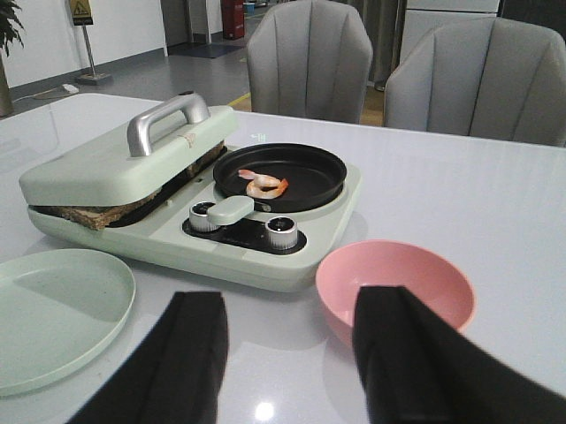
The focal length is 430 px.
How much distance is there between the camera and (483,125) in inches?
48.72

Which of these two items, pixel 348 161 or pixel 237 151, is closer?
pixel 237 151

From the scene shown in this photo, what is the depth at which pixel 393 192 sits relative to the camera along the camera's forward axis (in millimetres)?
644

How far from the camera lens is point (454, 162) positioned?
2.417 feet

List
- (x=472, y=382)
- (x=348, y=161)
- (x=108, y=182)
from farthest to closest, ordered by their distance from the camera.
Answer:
(x=348, y=161) > (x=108, y=182) > (x=472, y=382)

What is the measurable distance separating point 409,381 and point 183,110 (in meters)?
0.50

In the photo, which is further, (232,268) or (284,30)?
(284,30)

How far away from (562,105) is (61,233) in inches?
43.96

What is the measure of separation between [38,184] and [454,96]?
1.12m

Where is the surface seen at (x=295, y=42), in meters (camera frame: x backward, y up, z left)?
(-1.757, 0.639, -0.061)

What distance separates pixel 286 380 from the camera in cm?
36.2

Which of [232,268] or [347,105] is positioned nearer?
[232,268]

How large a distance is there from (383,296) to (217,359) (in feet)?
0.14

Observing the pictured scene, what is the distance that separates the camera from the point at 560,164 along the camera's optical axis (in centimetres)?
73.1

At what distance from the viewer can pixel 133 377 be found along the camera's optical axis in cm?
7.7

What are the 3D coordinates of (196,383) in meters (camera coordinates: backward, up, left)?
(-0.076, -0.032, 0.015)

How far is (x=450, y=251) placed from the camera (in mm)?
516

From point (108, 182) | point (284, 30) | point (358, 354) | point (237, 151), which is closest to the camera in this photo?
point (358, 354)

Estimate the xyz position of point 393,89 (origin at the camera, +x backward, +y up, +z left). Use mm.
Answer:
(-1221, 314, -316)

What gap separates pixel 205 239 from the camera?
43.3cm

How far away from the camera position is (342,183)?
0.52 meters

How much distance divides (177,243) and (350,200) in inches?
7.98

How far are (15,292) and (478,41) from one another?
4.076 ft
